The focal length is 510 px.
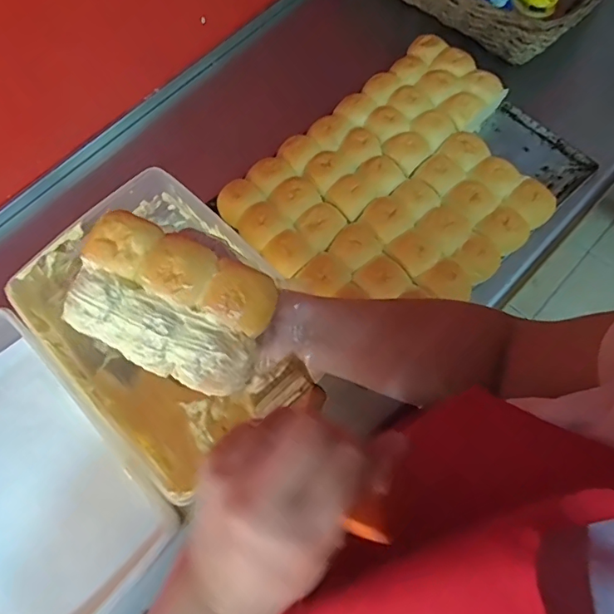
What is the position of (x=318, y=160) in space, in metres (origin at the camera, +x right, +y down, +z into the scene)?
(0.015, -0.197, 0.671)

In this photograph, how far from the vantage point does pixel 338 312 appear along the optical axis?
454 millimetres

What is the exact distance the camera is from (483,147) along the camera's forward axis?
67.4 cm

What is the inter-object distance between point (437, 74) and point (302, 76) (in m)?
0.287

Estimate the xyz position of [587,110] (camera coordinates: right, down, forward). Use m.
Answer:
(0.619, -0.440, 1.140)

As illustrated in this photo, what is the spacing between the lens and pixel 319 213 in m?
0.652

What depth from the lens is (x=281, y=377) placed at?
0.366 metres

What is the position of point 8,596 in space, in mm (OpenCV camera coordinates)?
(-303, 291, 527)

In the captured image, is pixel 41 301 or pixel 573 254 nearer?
pixel 41 301

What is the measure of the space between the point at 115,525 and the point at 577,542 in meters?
0.487

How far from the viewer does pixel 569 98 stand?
3.764ft

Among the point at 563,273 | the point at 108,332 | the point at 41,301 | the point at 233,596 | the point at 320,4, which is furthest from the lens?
the point at 563,273

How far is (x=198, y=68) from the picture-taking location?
81.3cm

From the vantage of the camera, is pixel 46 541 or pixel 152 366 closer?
pixel 152 366

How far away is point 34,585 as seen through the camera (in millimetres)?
533

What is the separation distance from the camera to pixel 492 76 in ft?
2.357

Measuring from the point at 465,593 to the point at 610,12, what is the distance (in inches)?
41.41

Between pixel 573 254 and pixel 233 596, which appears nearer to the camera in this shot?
pixel 233 596

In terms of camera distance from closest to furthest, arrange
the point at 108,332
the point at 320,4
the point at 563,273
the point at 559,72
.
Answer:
the point at 108,332 < the point at 320,4 < the point at 559,72 < the point at 563,273

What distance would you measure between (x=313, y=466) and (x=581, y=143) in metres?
1.266

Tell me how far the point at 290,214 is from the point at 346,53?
432 mm

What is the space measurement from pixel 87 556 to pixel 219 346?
324 mm

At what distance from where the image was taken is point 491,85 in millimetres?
717
